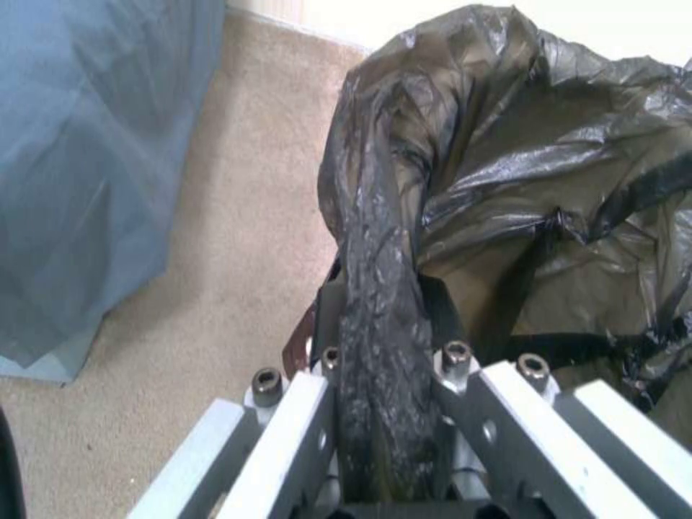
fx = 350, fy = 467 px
Please tell me the depth of the spot at [667, 29] as seen from the camera. Tell me briefly.
891 millimeters, roughly.

whats closer to the camera the spot at [119, 246] or the spot at [369, 40]
Tell me briefly.
Closer: the spot at [119, 246]

How far does the spot at [58, 426] lie from the point of view of this shot? Answer in a sentence.
It's roughly 409 millimeters from the lens.

I want to know how far the spot at [601, 398] is from the camera. Tell me briefly.
Looks like 79 millimeters.

Can you tell if the spot at [21, 161] is more than 100 millimeters away from the camera?
yes

What's the straight distance from the spot at [646, 193] over to the spot at [667, 29]? Tell me briefly.
approx 1069 millimeters

Give me the depth of the spot at [646, 193]. Tell me briefly.
Roughly 176 millimeters.

